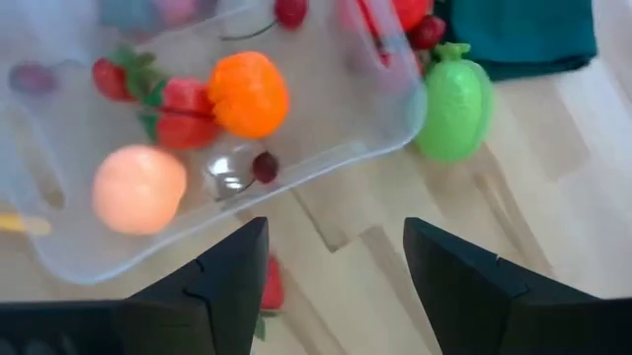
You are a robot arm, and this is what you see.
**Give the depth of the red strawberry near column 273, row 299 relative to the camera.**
8.3 inches

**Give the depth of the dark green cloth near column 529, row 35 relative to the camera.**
9.3 inches

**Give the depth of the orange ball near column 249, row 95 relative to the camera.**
7.1 inches

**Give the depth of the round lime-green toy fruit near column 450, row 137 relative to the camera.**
8.0 inches

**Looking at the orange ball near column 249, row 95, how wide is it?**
1.8 inches

